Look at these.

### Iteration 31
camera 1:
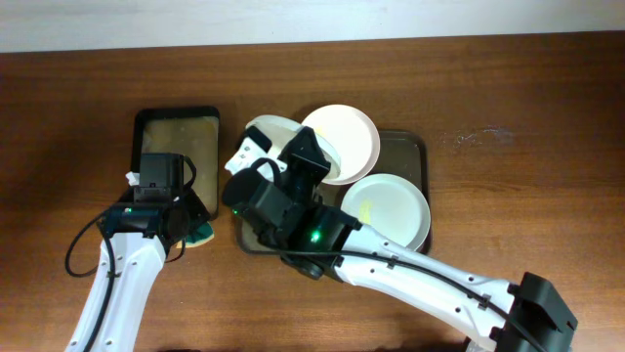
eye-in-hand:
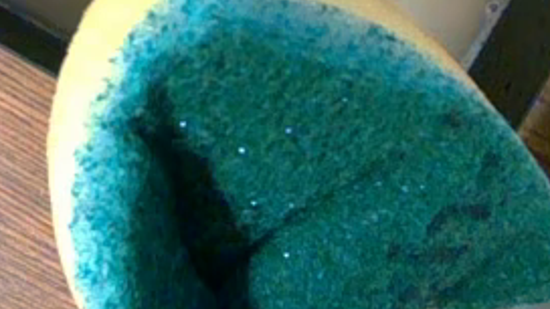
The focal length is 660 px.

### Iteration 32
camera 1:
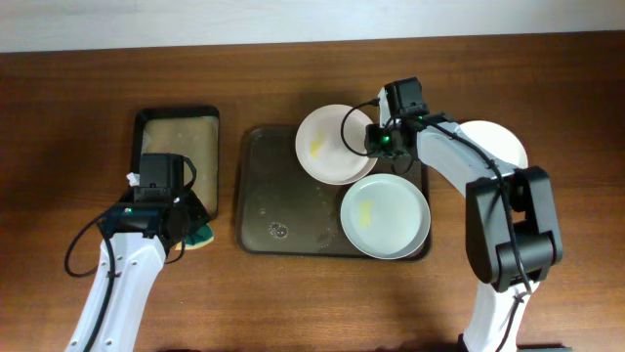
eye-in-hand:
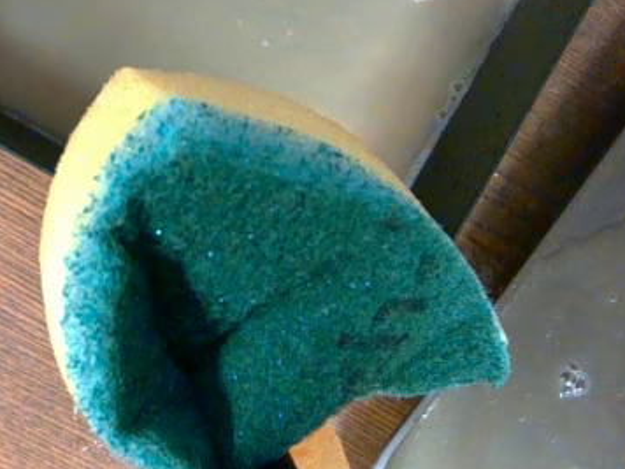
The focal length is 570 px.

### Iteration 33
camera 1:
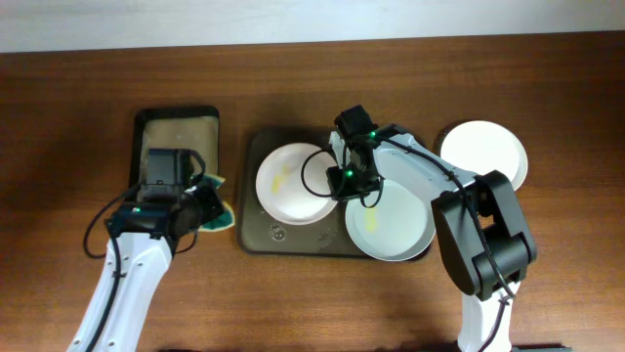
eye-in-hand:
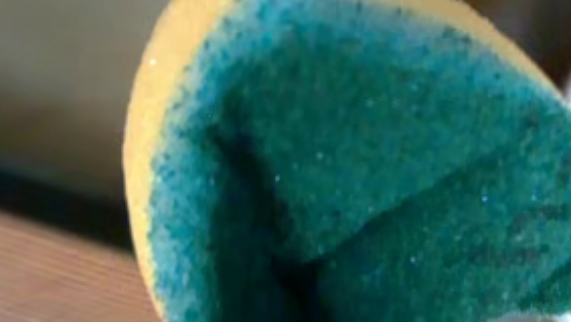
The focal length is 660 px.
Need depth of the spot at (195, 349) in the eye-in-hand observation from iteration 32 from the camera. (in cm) 7.3
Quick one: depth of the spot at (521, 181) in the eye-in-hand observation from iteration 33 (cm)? 7.1
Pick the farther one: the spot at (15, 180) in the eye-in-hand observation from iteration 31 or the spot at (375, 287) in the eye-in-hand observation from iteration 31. spot at (15, 180) in the eye-in-hand observation from iteration 31
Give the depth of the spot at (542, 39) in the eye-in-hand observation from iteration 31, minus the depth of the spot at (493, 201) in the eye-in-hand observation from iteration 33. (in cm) 10.2
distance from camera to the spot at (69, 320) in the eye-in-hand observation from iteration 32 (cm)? 6.1
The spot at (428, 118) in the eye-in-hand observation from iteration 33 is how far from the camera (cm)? 6.8
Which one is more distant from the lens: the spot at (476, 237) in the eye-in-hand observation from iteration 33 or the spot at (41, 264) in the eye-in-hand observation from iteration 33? spot at (41, 264) in the eye-in-hand observation from iteration 33
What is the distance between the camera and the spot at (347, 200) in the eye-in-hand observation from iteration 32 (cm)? 6.9
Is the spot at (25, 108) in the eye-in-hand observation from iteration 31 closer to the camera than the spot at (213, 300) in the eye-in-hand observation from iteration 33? nope
